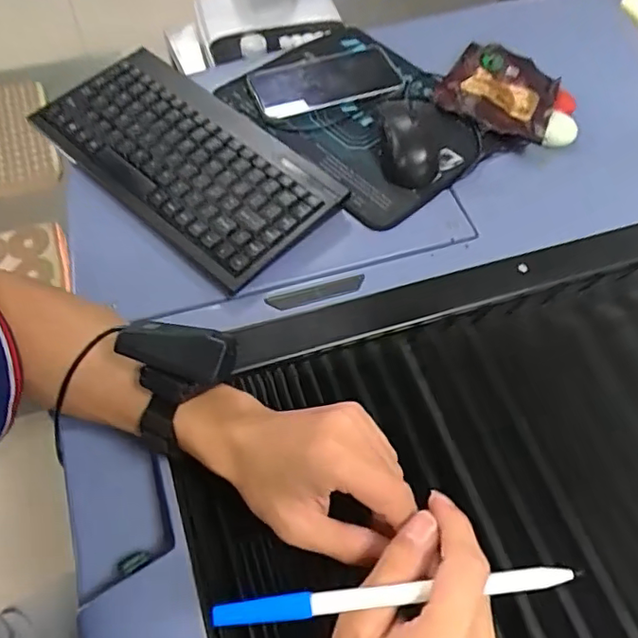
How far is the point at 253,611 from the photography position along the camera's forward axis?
0.275m

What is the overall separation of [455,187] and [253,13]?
26.85 inches

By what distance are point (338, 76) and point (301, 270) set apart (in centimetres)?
25.5

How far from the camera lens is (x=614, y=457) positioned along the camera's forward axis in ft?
1.428

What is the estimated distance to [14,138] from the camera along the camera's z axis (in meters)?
0.950

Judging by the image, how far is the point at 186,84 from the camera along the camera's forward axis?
0.591 metres

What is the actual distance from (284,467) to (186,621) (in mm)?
133

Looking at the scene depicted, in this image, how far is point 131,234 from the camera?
525mm

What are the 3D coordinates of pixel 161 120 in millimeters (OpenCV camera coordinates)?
(-149, -188, 552)

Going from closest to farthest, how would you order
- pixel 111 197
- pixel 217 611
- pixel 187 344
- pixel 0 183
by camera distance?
pixel 217 611, pixel 187 344, pixel 111 197, pixel 0 183

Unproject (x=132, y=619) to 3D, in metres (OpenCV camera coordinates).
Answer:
(-0.120, 0.194, 0.377)

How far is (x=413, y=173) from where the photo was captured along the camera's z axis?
0.557 m

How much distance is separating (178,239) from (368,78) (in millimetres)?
296

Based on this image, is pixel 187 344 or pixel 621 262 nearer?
pixel 187 344

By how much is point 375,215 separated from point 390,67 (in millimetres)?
207

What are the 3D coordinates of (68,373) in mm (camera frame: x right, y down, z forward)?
(-168, 37, 391)

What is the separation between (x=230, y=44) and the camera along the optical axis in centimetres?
102.3

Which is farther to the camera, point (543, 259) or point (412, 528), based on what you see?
point (543, 259)

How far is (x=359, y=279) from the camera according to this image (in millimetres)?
500

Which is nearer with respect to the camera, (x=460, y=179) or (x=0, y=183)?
(x=460, y=179)

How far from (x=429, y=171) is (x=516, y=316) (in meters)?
0.165

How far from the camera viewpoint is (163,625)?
1.216ft

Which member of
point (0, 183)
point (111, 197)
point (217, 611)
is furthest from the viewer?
point (0, 183)
